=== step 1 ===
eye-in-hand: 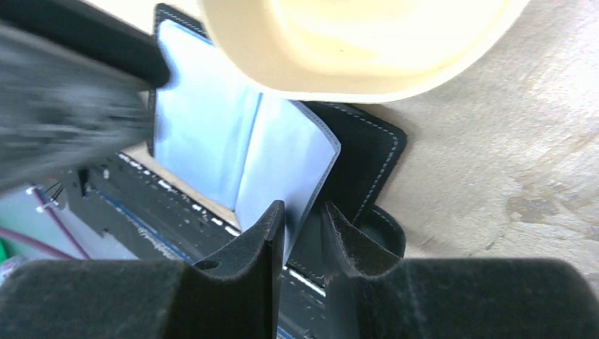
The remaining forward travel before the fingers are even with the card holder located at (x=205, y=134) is 2 inches.
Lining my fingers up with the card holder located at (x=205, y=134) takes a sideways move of 2 inches to the left.
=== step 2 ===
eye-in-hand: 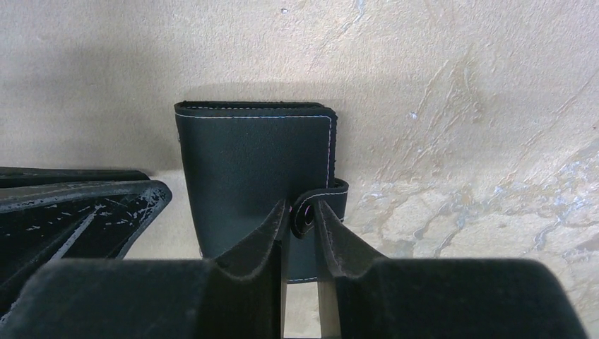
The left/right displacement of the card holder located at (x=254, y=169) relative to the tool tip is 1 inch to the left.
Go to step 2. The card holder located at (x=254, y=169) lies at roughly 6 inches from the camera.
